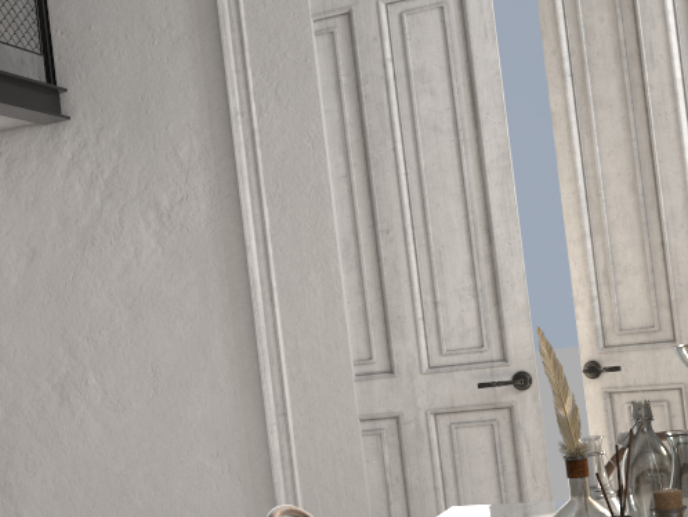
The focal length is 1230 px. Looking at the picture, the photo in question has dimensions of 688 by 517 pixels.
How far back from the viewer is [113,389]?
5755 mm

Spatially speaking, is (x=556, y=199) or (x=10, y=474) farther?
(x=556, y=199)

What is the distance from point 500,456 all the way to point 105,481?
1898 millimetres

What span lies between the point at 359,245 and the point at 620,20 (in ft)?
4.69

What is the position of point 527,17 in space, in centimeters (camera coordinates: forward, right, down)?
(4473, 638, -845)

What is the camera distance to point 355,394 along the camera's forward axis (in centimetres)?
538

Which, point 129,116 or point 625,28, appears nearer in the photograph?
point 625,28

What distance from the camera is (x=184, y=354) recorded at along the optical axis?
18.5 feet

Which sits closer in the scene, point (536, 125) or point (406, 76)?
point (406, 76)

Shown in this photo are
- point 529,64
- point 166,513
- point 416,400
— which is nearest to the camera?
point 416,400

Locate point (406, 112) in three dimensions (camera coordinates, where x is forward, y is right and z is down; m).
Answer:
(5.37, 0.26, -0.62)

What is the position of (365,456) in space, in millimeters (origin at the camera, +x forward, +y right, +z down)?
(5390, 94, 873)

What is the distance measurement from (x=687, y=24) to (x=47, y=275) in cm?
308

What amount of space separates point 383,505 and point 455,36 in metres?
2.03

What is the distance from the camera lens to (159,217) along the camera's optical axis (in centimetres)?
570

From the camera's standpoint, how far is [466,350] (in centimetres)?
525

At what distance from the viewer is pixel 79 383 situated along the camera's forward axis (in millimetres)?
5815

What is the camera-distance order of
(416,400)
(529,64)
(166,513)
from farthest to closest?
(529,64)
(166,513)
(416,400)

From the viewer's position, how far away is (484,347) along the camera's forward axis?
5.23 metres

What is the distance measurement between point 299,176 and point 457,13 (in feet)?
3.15

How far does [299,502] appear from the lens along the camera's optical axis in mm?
5427

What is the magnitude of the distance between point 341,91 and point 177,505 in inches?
80.1

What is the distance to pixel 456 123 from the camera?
17.4ft
